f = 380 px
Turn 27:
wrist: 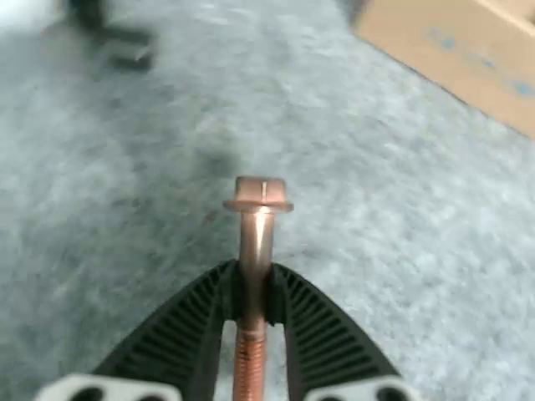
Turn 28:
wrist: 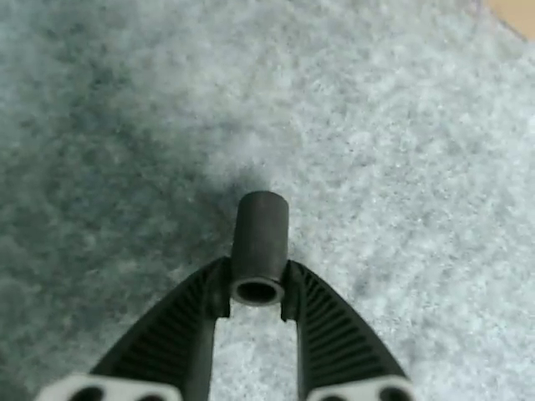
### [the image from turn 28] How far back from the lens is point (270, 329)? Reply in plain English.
The image puts point (270, 329) at a depth of 0.139 m.

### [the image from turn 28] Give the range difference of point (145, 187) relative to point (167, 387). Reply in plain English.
Along the optical axis, point (145, 187) is offset behind point (167, 387) by 0.054 m.

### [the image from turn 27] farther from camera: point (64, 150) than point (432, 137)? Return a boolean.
False

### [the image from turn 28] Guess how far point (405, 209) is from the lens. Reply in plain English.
The depth of point (405, 209) is 0.163 m.

